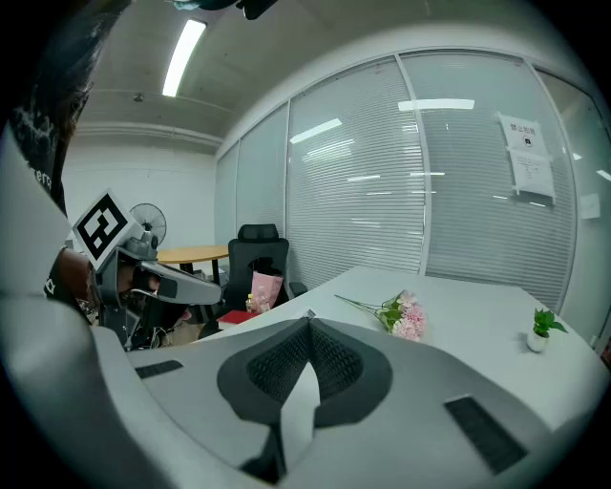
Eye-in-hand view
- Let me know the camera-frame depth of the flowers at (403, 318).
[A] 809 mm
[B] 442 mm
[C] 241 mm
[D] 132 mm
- [C] 241 mm
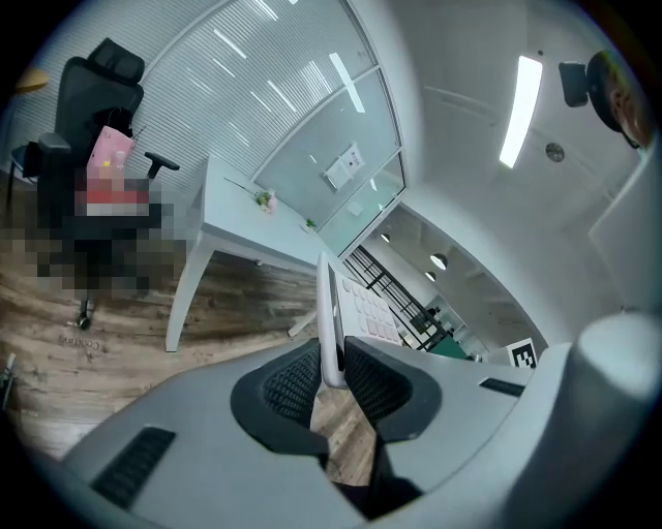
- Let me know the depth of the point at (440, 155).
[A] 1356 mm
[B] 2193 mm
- [B] 2193 mm
